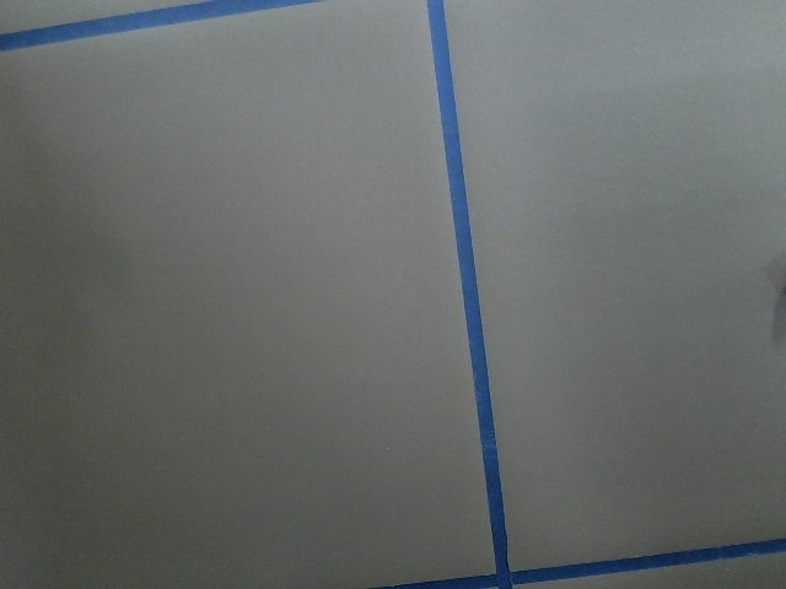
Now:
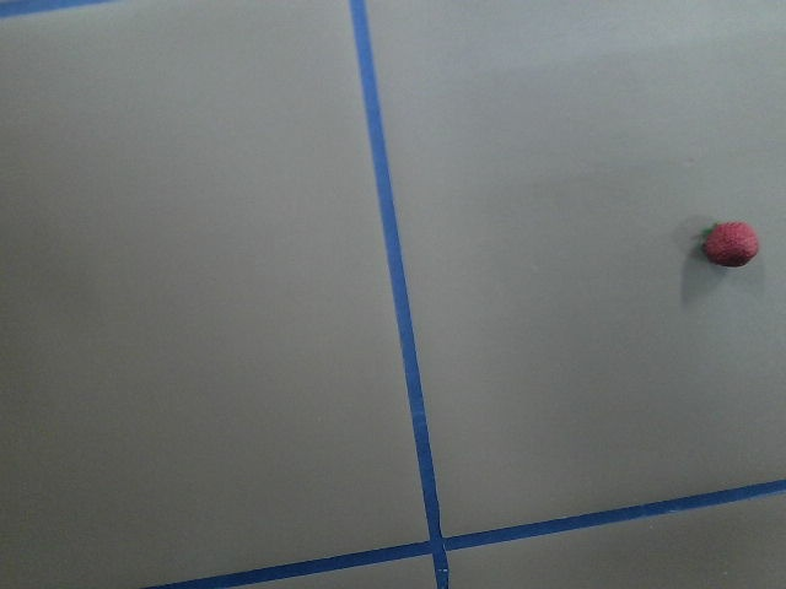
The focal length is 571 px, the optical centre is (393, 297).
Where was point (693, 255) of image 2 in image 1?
[784, 293]
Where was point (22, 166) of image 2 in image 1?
[99, 189]
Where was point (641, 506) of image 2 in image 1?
[718, 548]
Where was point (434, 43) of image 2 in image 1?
[517, 64]
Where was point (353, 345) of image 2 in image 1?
[424, 375]
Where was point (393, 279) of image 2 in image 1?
[467, 308]
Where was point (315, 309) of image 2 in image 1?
[386, 338]
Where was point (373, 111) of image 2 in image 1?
[452, 135]
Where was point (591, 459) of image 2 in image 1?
[667, 499]
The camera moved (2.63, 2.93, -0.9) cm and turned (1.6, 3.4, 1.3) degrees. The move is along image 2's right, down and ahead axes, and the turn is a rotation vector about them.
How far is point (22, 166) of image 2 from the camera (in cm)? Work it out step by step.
Same point in image 1: (99, 189)
Lens distortion: small
With the camera's turn undone = (99, 189) rotated by (-1.6, -3.4, -1.3) degrees = (54, 209)
Shift in y = 209 - 166 = 43 px
Pixels from centre = 209 - 297 = -88 px
Depth = (focal length * move down - pixels from centre * move ahead) / shift = (571 * 2.93 - (-88) * (-0.9)) / 43 = (1673.03 - 79.2) / 43 = 1593.83 / 43 = 37.1 cm
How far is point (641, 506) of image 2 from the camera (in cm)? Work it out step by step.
Same point in image 1: (718, 548)
Lens distortion: small
With the camera's turn undone = (718, 548) rotated by (-1.6, -3.4, -1.3) degrees = (684, 552)
Shift in y = 552 - 506 = 46 px
Pixels from centre = 552 - 297 = 255 px
Depth = (focal length * move down - pixels from centre * move ahead) / shift = (571 * 2.93 - 255 * (-0.9)) / 46 = (1673.03 - (-229.5)) / 46 = 1902.53 / 46 = 41.4 cm
